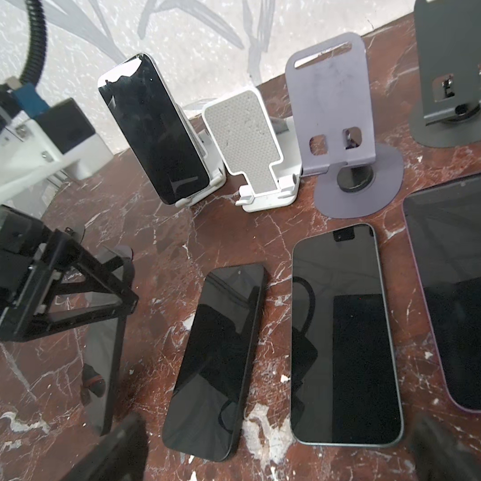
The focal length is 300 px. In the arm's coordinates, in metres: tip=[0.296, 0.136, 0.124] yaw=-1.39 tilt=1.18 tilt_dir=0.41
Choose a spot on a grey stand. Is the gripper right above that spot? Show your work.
Grey stand: at (466, 106)
Going straight down, the gripper lands at: (367, 462)
Offset right in the image ≈ 0.125 m
Offset up in the image ≈ 0.208 m
Image right, in the arm's axes = (cos(yaw), sin(yaw)) = (cos(-1.39), sin(-1.39)) = (0.180, -0.984)
Image up, in the arm's axes = (-sin(yaw), cos(yaw)) = (0.984, 0.180)
Move = offset right × image right + offset up × image up = 0.125 × (0.180, -0.984) + 0.208 × (0.984, 0.180) = (0.227, -0.086) m
New position = tip + move = (0.296, 0.136) + (0.227, -0.086) = (0.523, 0.050) m
Distance to move = √(0.227² + (-0.086)²) = 0.243 m
Lined up (within 0.02 m)? 0.243 ≥ 0.02, so no
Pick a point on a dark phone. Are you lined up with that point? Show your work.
Dark phone: at (149, 117)
Going straight down, the gripper lands at: (367, 462)
Offset right in the image ≈ -0.158 m
Offset up in the image ≈ 0.308 m
Image right, in the arm's axes = (cos(yaw), sin(yaw)) = (cos(-1.39), sin(-1.39)) = (0.180, -0.984)
Image up, in the arm's axes = (-sin(yaw), cos(yaw)) = (0.984, 0.180)
Move = offset right × image right + offset up × image up = -0.158 × (0.180, -0.984) + 0.308 × (0.984, 0.180) = (0.275, 0.211) m
New position = tip + move = (0.296, 0.136) + (0.275, 0.211) = (0.571, 0.347) m
Distance to move = √(0.275² + 0.211²) = 0.347 m
Lined up (within 0.02 m)? 0.347 ≥ 0.02, so no
